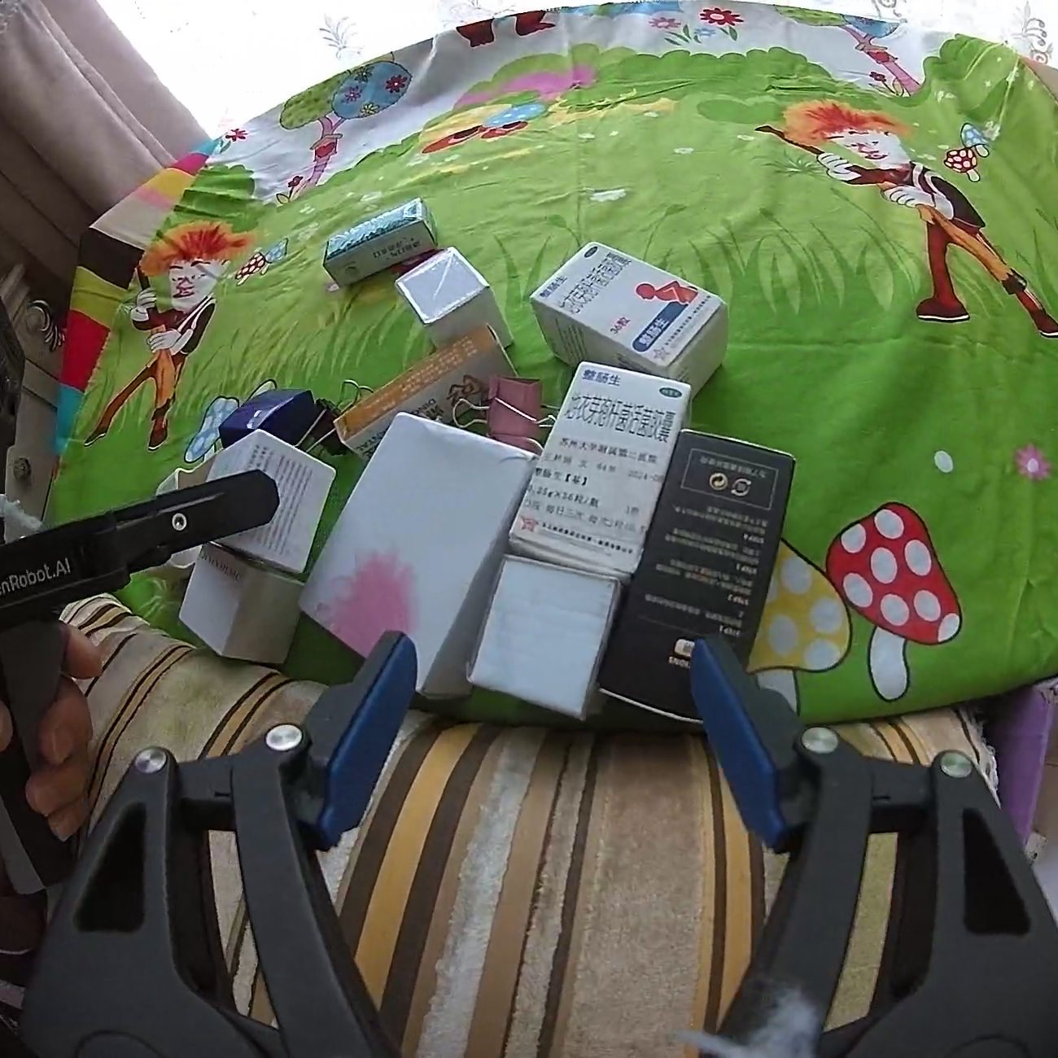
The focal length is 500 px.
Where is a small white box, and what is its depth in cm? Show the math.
Pixel: (544, 640)
Opposite edges: (527, 701), (562, 567)
Apparent span = √((562 - 527)² + (701 - 567)²) = 138 px
Real span ≈ 3.9 cm
Distance from the camera = focal length × real span / apparent span = 500 × 3.9 / 138 = 14.1 cm
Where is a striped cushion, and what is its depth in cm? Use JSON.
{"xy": [548, 855], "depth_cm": 10.6}
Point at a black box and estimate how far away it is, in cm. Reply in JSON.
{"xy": [706, 554], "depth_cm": 13.8}
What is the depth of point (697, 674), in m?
0.11
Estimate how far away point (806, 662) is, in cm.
15.3
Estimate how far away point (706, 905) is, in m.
0.09
